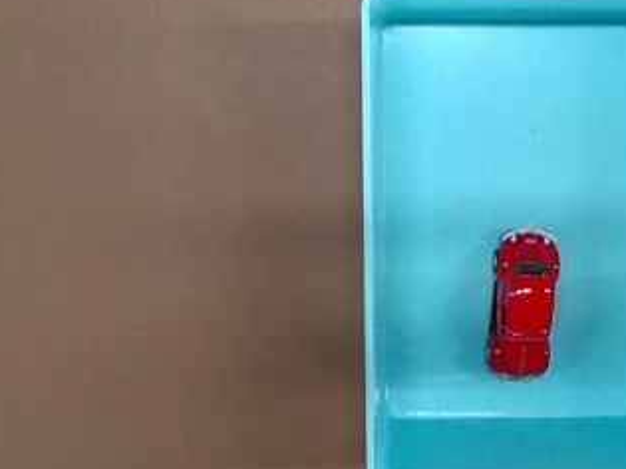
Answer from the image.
The point at (283,118) is how far from the point at (191,8), in meters? No need to be exact. Number only.
0.10
How much distance separates the camera from the point at (118,450), in meters? No need to be exact. Number only.
0.62
Tell me the distance from the viewpoint to the point at (581,326). Use meters. No need to be exact. Number only.
0.57
